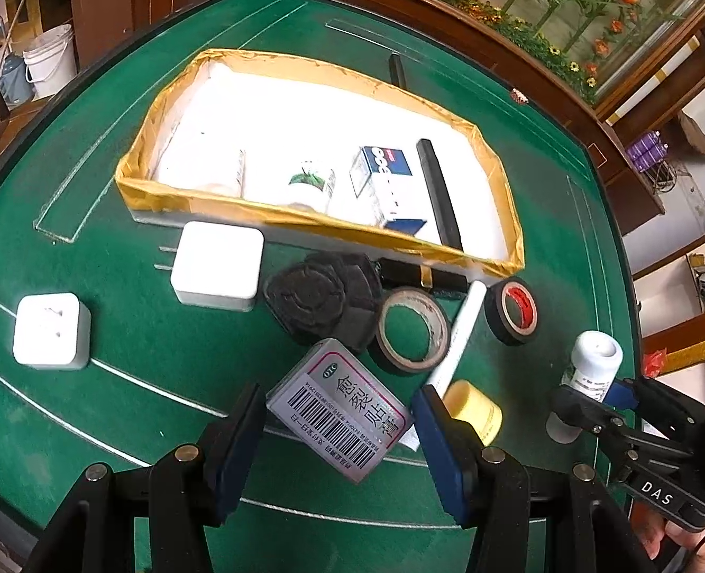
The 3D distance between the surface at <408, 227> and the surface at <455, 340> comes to 8.6 cm.
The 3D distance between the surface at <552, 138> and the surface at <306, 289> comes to 60.3 cm.
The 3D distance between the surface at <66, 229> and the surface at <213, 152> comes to 12.6 cm.
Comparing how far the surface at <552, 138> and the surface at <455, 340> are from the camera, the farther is the surface at <552, 138>.
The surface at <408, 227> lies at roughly 22.5 cm from the camera.
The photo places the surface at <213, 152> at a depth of 18.9 cm.
